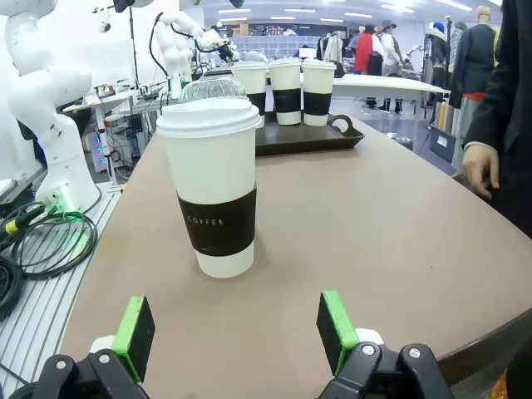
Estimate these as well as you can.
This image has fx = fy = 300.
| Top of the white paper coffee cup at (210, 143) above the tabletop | 17.0 centimetres |
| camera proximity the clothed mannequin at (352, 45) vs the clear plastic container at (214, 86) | the clear plastic container |
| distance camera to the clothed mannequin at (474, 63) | 195.5 centimetres |
